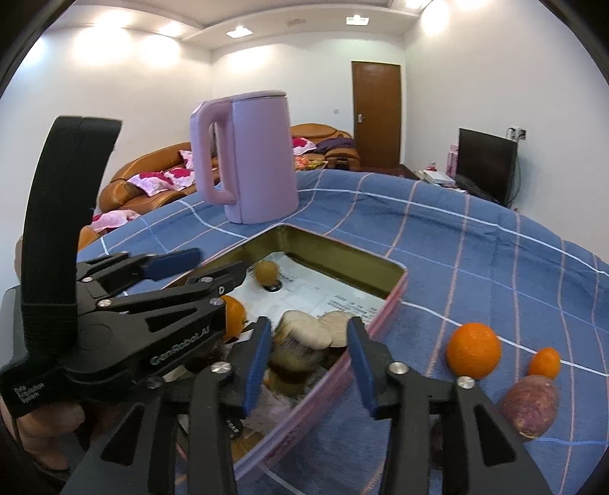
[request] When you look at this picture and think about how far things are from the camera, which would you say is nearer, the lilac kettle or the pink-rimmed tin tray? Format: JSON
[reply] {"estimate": "pink-rimmed tin tray"}
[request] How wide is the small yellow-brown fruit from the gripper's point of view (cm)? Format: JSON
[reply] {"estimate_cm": 2.3}
